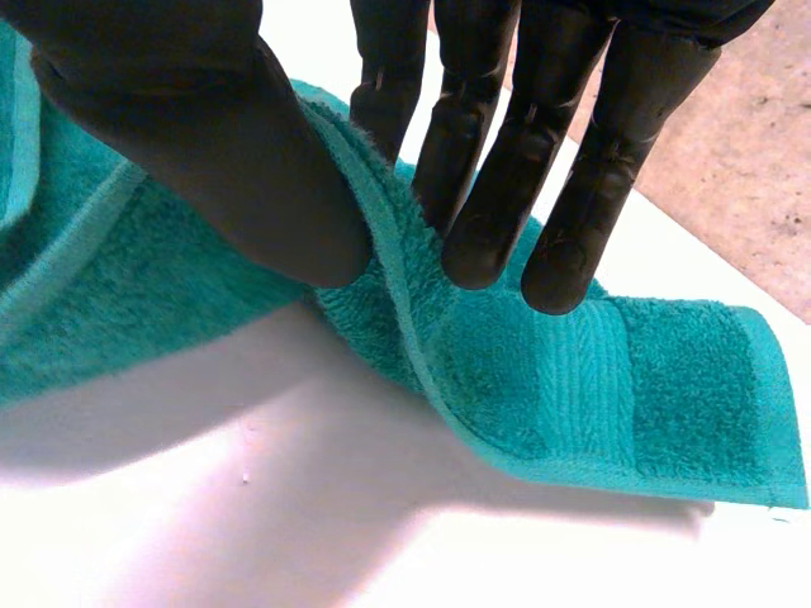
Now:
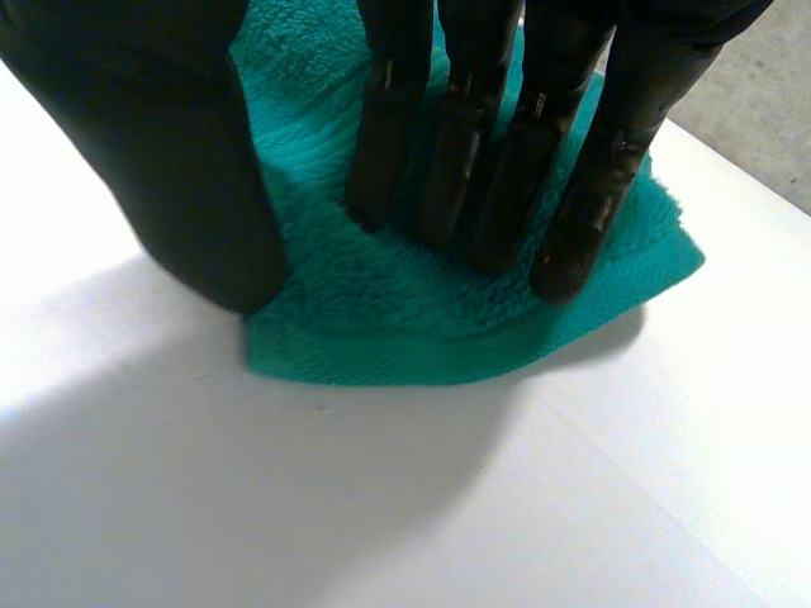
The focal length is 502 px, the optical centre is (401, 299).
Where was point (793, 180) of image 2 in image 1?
out of view
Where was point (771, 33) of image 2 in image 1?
out of view
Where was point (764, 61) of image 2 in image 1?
out of view
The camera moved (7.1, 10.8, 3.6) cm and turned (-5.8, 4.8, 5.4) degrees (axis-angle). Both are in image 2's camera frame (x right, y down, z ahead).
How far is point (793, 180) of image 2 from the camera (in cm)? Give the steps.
Same point in image 1: out of view, so can't triangulate
Depth by eye ≈ 51.7 cm
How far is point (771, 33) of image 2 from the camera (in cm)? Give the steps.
Same point in image 1: out of view, so can't triangulate
Depth by eye ≈ 48.7 cm
